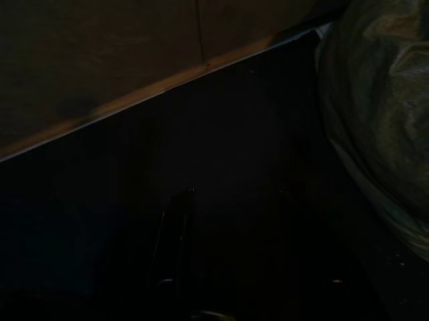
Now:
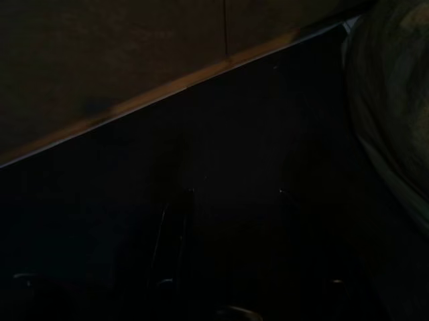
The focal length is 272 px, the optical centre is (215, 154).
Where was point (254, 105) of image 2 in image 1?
[232, 109]
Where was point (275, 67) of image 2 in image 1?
[252, 71]
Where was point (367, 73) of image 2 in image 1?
[336, 79]
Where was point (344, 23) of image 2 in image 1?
[317, 29]
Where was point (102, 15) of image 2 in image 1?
[74, 21]
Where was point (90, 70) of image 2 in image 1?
[65, 75]
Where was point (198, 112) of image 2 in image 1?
[177, 115]
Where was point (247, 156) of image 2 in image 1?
[224, 158]
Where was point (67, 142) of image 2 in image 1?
[43, 146]
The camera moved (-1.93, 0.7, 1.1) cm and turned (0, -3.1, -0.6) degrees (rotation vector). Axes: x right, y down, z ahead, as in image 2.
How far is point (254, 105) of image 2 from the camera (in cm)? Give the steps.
Match in image 1: (232, 109)
Lens distortion: small
With the camera's turn undone = (232, 109) rotated by (0, 3.1, 0.6) degrees = (247, 109)
Shift in x = 247 − 254 = -7 px, too small to triangulate
Estimated depth ≈ 76.9 cm
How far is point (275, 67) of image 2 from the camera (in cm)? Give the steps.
Match in image 1: (252, 71)
Lens distortion: small
With the camera's turn undone = (252, 71) rotated by (0, 3.1, 0.6) degrees = (268, 71)
Shift in x = 268 − 275 = -7 px, too small to triangulate
Estimated depth ≈ 79.6 cm
